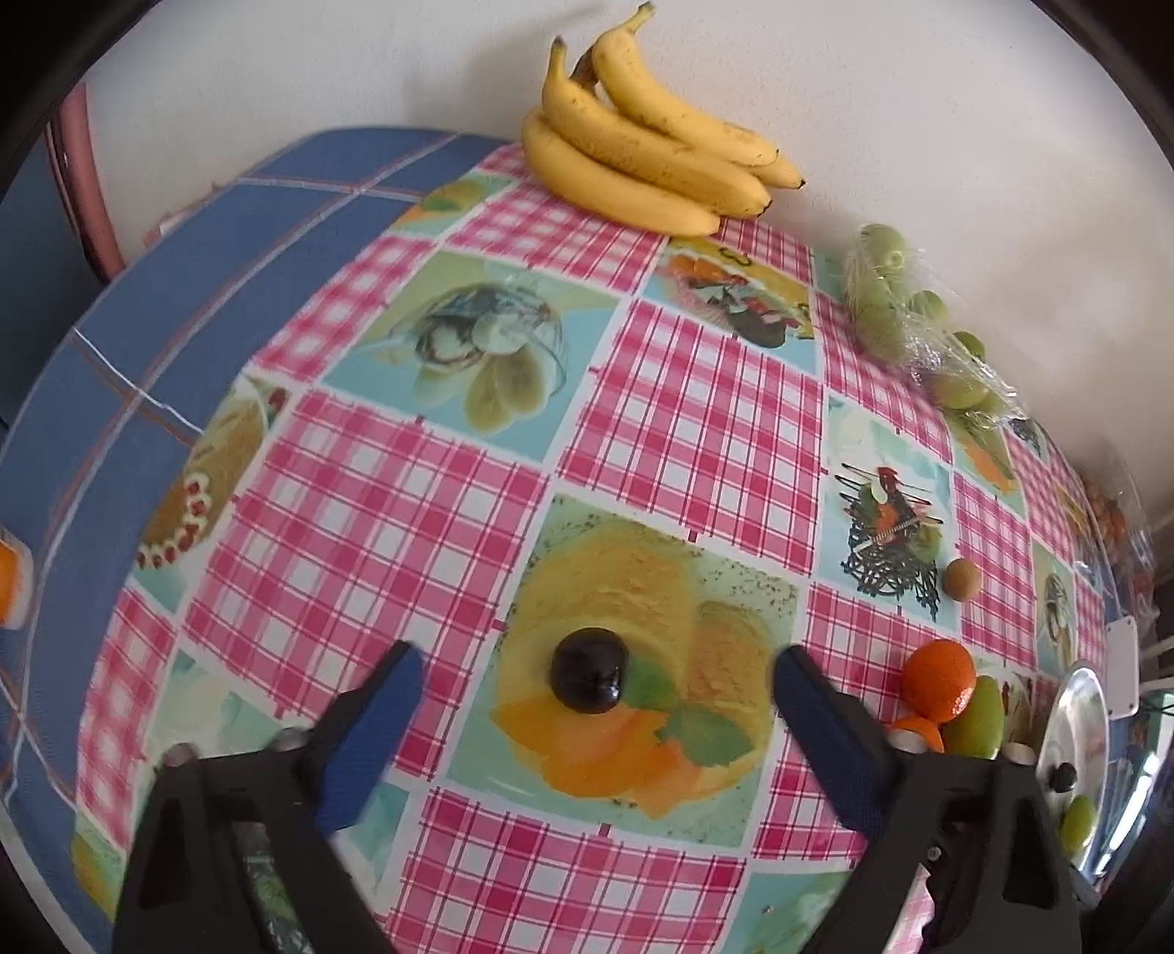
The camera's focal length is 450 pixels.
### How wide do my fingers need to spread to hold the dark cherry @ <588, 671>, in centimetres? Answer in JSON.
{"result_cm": 2.4}

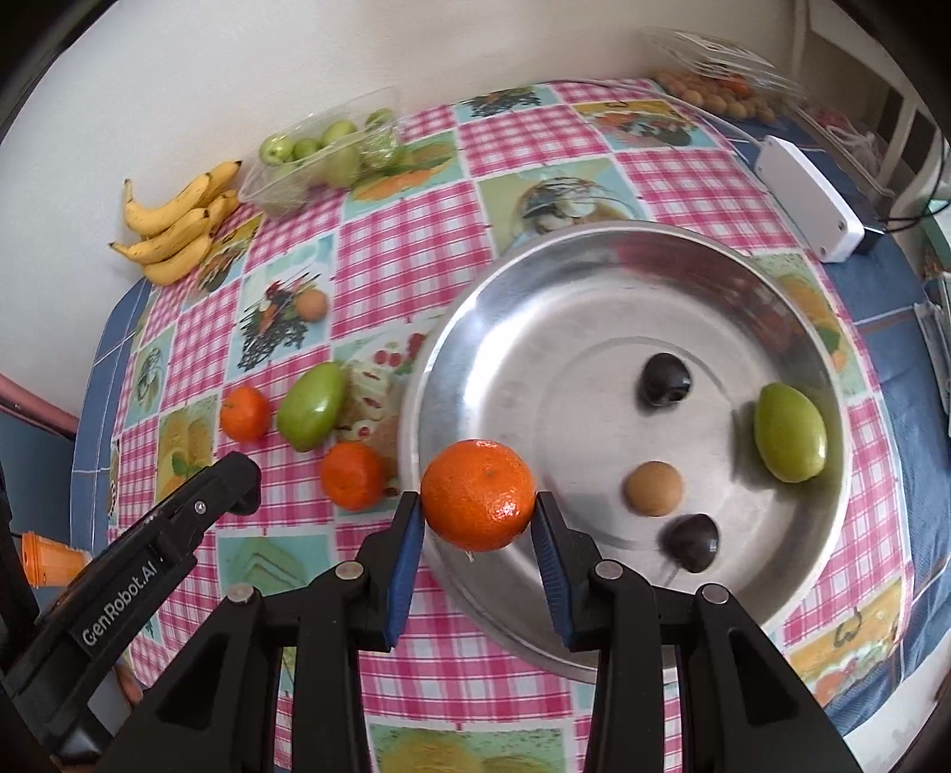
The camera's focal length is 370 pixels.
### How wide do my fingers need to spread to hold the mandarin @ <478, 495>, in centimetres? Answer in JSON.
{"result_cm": 3.6}

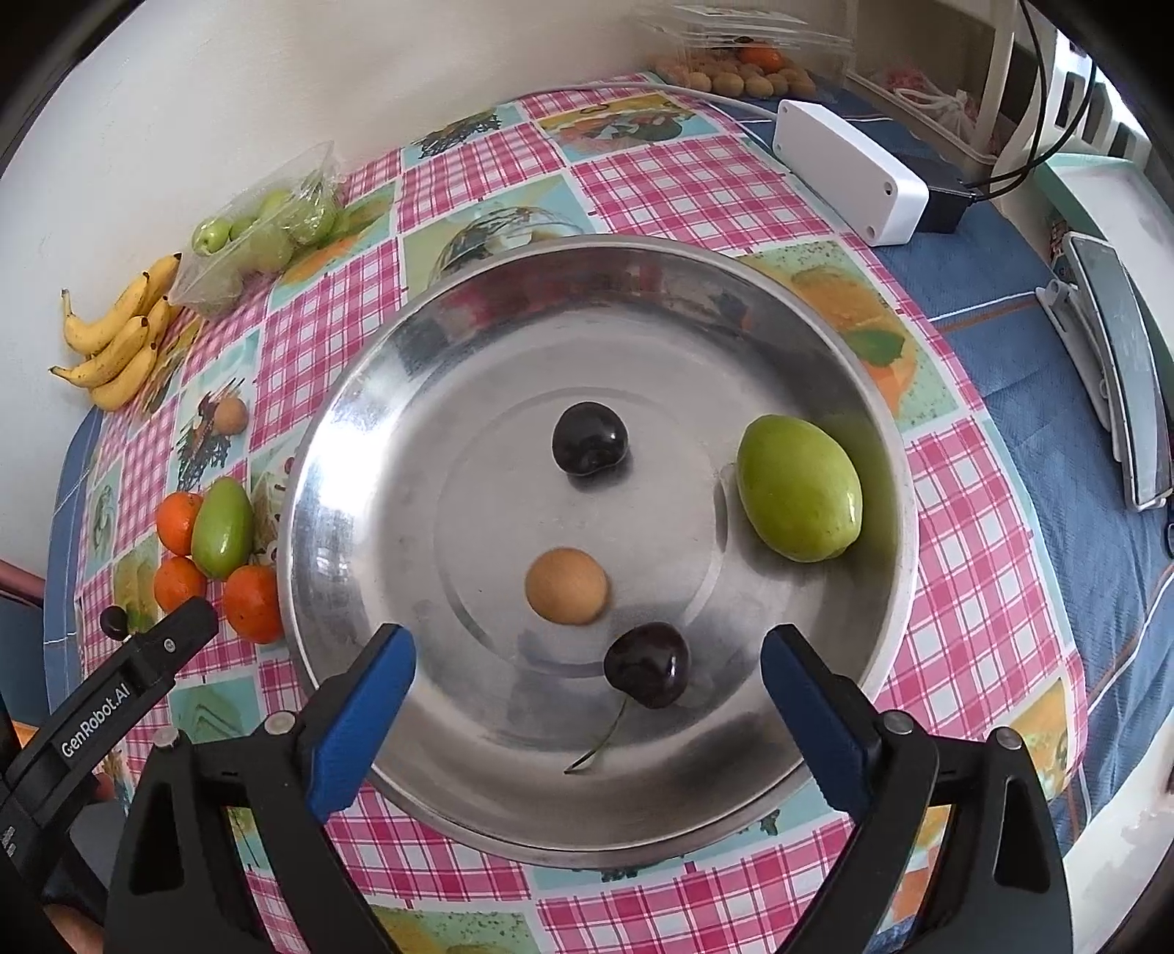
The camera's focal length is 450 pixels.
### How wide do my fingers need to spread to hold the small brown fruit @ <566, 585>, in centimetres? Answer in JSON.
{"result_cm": 2.9}

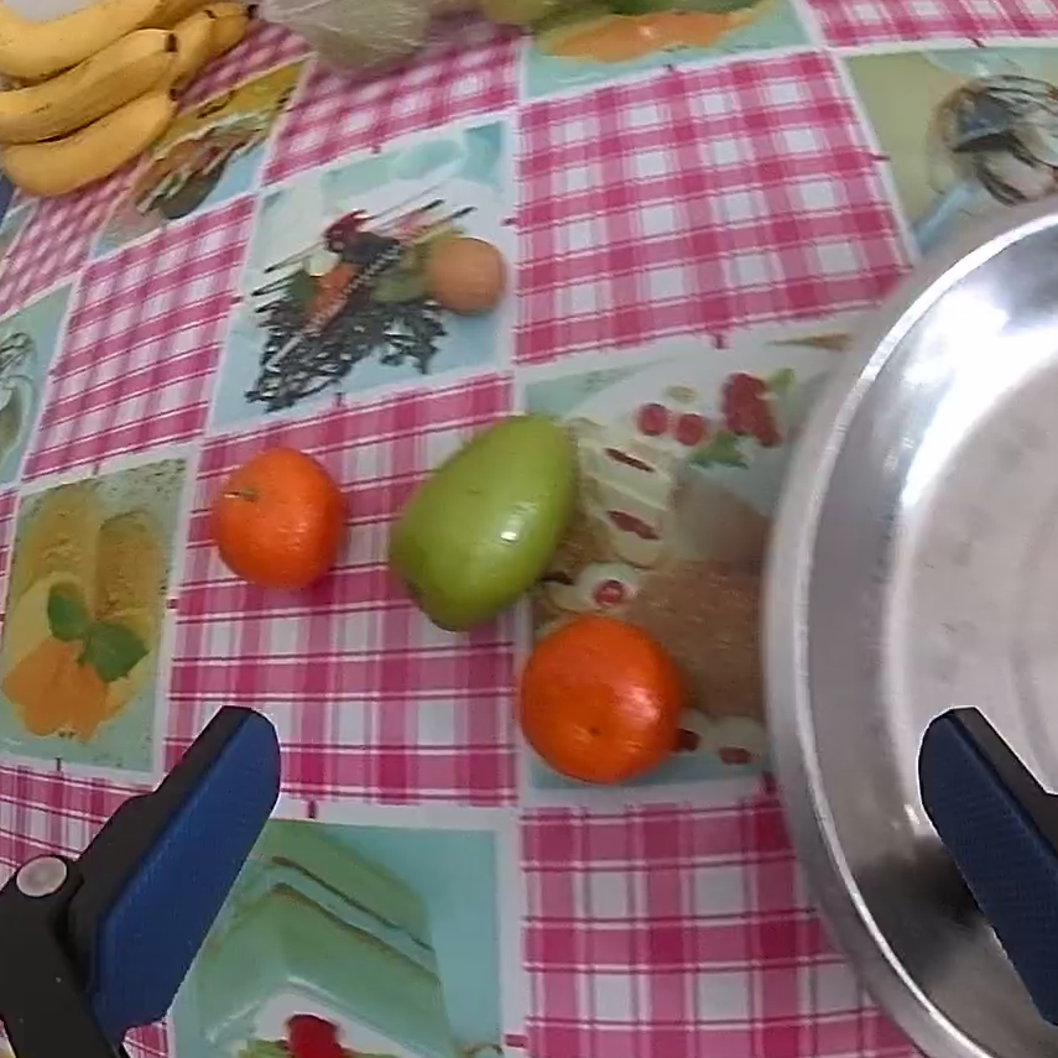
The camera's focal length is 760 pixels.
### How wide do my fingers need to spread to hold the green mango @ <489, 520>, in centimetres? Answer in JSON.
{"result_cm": 3.6}

